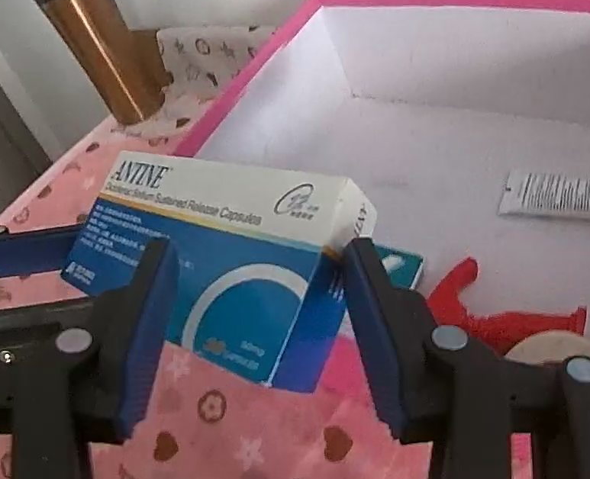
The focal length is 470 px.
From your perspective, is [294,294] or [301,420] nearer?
[294,294]

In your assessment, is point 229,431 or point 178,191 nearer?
point 178,191

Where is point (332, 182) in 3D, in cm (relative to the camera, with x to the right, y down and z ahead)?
(1.0, -1.5, 12.3)

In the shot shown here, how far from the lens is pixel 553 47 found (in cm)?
25.9

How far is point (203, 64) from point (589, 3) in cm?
41.0

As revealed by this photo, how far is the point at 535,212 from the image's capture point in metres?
0.267

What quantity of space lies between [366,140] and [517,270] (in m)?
0.164

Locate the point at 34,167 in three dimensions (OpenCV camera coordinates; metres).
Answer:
(-0.856, -0.205, 1.369)

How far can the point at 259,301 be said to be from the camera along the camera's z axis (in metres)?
0.121

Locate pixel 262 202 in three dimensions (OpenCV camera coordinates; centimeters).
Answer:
(-0.9, -1.0, 13.0)

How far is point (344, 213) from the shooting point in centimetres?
12.3

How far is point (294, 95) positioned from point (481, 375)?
29.4 cm

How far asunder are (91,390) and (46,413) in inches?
0.42

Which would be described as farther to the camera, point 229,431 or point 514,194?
point 514,194

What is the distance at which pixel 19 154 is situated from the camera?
1.311m

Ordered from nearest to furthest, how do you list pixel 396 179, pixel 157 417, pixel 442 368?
pixel 442 368 < pixel 157 417 < pixel 396 179

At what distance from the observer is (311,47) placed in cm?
33.6

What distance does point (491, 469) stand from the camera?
56 mm

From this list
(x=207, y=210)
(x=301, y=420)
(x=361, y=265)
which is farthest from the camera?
(x=301, y=420)

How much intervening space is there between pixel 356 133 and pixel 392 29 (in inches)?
3.57

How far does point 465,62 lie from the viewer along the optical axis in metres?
0.309

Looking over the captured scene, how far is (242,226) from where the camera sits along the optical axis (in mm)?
130

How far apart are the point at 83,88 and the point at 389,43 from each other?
34.58 inches
